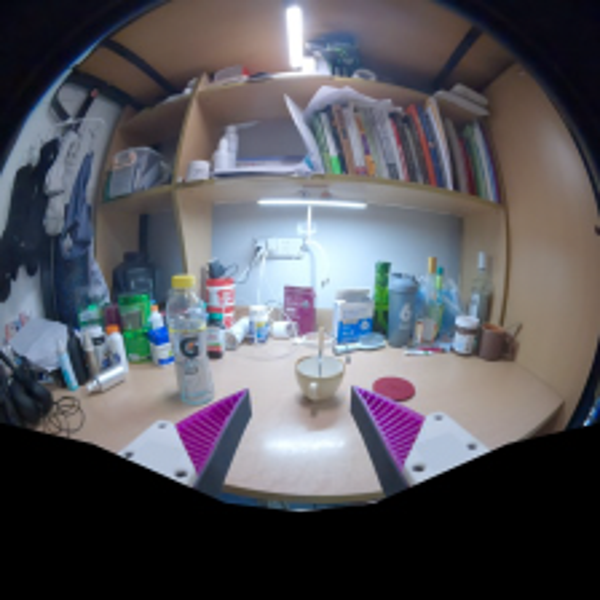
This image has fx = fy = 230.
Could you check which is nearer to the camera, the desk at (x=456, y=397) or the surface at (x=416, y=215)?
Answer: The desk at (x=456, y=397).
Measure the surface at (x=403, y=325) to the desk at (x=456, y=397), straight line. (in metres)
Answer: Around 0.311 meters.
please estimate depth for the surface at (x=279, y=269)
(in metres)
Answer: Around 0.937 meters.
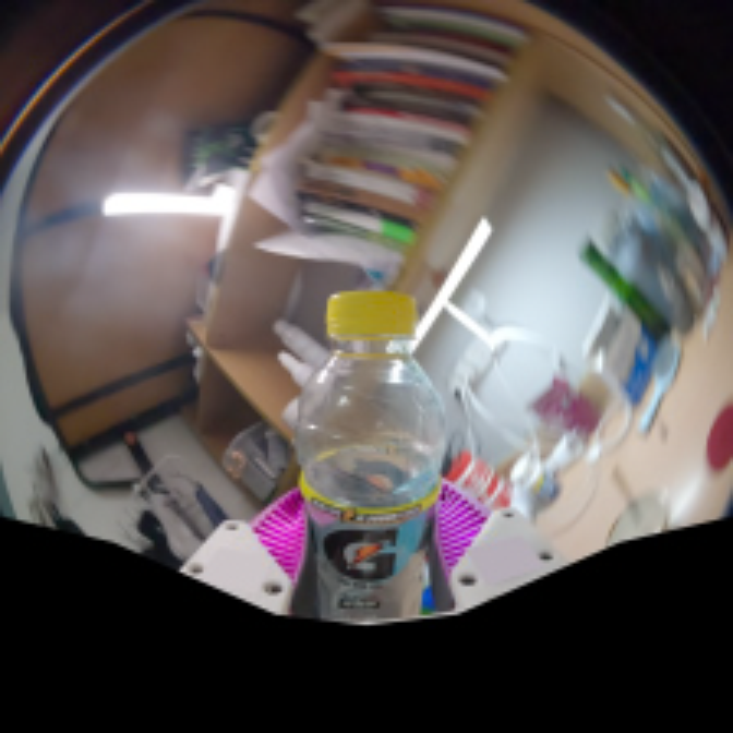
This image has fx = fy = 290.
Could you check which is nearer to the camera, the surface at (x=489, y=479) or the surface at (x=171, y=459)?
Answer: The surface at (x=489, y=479).
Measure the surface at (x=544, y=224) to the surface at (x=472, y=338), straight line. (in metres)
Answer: Around 0.365 meters.
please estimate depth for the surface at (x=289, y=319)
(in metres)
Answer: Around 0.890 meters.
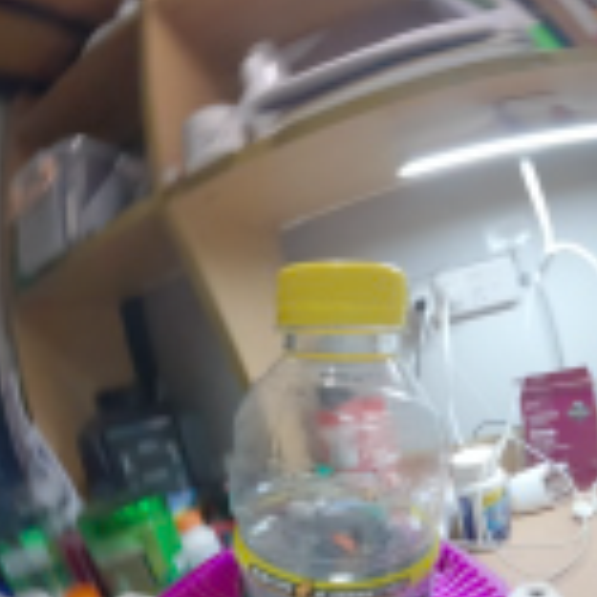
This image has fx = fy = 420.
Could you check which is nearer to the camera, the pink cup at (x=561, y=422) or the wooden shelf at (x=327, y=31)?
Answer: The pink cup.
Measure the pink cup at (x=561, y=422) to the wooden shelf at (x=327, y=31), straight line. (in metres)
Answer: Around 0.756 meters.
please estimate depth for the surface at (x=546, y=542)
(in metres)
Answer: Around 0.330 meters.
